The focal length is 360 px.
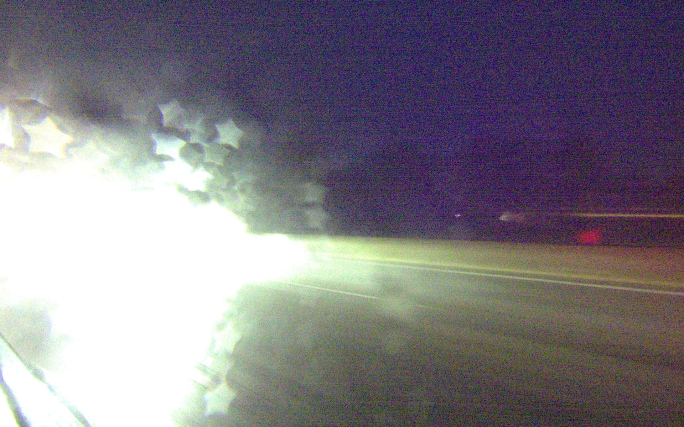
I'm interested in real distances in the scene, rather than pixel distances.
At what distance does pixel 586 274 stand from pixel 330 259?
8.02 meters

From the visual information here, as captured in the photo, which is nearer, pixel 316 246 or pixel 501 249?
pixel 501 249

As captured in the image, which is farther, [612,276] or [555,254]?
[555,254]

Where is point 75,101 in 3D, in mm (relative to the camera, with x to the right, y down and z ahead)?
(-895, -369, 1219)

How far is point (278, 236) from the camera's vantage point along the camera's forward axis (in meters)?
16.9

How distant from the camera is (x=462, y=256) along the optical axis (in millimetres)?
10920

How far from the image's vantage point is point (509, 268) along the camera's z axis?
985 cm

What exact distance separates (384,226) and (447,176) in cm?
3504

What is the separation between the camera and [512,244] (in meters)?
10.0

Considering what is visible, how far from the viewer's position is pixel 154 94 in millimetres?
1453

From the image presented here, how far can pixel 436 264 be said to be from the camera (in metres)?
11.2

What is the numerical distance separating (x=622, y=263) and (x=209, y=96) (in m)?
10.1

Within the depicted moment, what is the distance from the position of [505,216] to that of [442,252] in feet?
128

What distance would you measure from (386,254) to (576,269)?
18.5ft

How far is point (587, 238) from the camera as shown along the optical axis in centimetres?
1020

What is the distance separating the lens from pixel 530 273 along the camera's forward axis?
9.42 m

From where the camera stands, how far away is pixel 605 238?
9965 millimetres

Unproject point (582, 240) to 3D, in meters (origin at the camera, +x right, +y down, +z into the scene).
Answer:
(7.17, 0.79, 10.38)

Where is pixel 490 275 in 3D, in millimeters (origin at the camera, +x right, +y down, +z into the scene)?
(3948, 1586, 9115)

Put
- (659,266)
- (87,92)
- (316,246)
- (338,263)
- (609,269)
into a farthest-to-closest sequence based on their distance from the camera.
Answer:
(316,246)
(338,263)
(609,269)
(659,266)
(87,92)

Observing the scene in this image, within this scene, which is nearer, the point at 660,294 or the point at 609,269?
the point at 660,294

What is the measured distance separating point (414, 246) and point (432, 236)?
0.74 m

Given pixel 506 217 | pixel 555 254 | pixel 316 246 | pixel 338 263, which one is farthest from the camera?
pixel 506 217
